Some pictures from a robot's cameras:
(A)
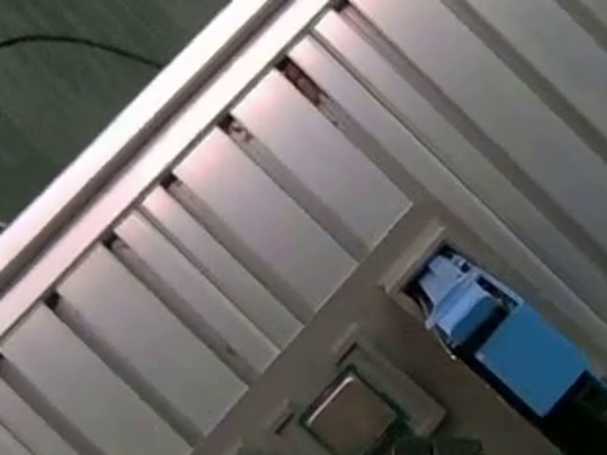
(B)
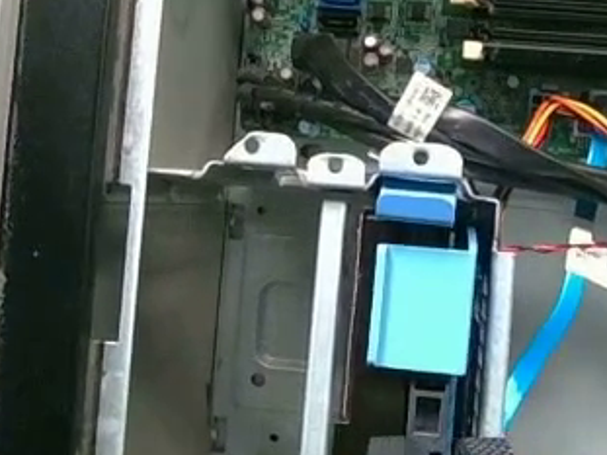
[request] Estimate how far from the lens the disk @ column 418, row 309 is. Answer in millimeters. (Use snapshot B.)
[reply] 163 millimeters
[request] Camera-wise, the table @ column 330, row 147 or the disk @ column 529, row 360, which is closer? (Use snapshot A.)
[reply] the disk
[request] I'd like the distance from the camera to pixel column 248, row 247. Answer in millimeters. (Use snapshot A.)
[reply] 384 millimeters
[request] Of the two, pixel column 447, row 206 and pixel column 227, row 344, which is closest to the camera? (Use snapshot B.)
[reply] pixel column 447, row 206
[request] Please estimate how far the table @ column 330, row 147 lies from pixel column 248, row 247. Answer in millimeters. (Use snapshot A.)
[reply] 63 millimeters
